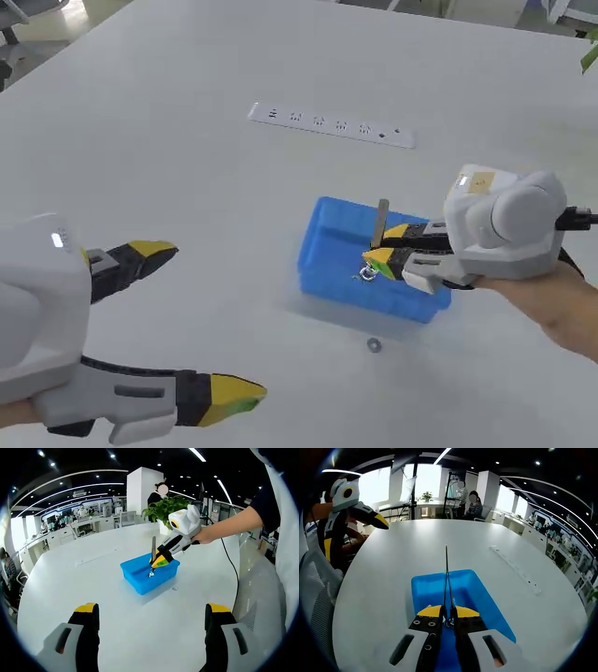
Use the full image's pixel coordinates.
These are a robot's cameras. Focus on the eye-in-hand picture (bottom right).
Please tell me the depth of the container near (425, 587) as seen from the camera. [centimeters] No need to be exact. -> 18 cm
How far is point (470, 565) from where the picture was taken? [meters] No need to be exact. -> 0.30 m
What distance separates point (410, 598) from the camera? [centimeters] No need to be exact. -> 18 cm
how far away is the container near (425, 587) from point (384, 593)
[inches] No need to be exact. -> 4 in
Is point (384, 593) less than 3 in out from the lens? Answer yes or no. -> no
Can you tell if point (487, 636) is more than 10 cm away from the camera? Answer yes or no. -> no
